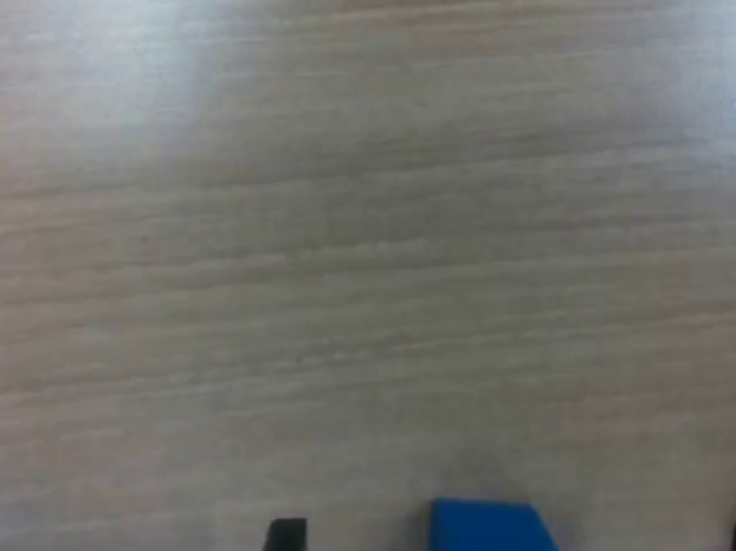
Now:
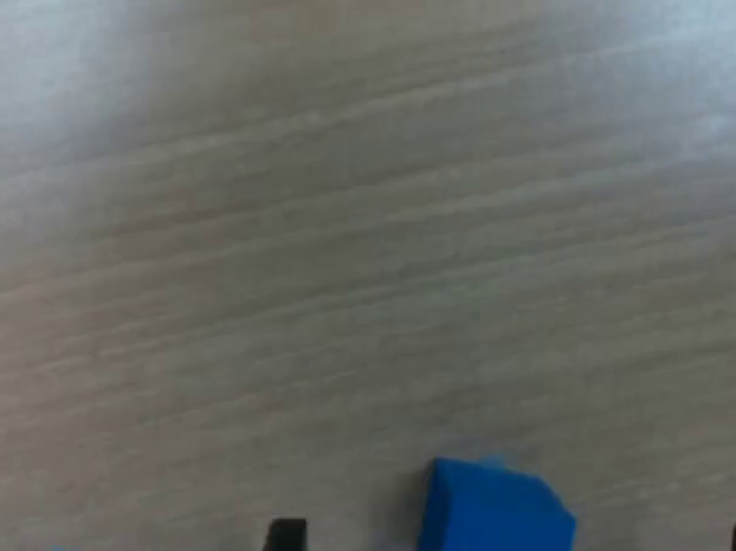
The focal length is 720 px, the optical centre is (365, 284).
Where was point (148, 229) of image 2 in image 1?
[586, 228]
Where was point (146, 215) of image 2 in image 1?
[586, 215]
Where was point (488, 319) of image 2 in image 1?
out of view
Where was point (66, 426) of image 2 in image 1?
[482, 393]
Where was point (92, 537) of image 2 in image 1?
[487, 496]
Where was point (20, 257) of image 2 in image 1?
[470, 237]
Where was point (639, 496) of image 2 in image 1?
out of view
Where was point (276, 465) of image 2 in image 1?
[659, 458]
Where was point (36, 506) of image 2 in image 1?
[443, 461]
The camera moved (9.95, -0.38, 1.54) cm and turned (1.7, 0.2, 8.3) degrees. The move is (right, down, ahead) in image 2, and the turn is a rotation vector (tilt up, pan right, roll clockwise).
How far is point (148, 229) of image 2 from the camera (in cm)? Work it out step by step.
Match in image 1: (586, 228)
Lens distortion: small
Without the rotation = (586, 228) rotated by (-1.7, -0.2, -8.3) degrees = (574, 218)
Parallax in x = 574 − 148 = 426 px
Pixels from centre = 574 − 365 = 209 px
Depth = (focal length × move right − pixels from centre × move ahead) ÷ parallax = (720 × 9.95 − 209 × 1.54) ÷ 426 = (7164 − 321.86) ÷ 426 = 6842.14 ÷ 426 = 16.1 cm
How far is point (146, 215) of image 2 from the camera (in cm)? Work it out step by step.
Match in image 1: (586, 215)
Lens distortion: small
Without the rotation = (586, 215) rotated by (-1.7, -0.2, -8.3) degrees = (572, 206)
Parallax in x = 572 − 146 = 426 px
Pixels from centre = 572 − 365 = 207 px
Depth = (focal length × move right − pixels from centre × move ahead) ÷ parallax = (720 × 9.95 − 207 × 1.54) ÷ 426 = (7164 − 318.78) ÷ 426 = 6845.22 ÷ 426 = 16.1 cm
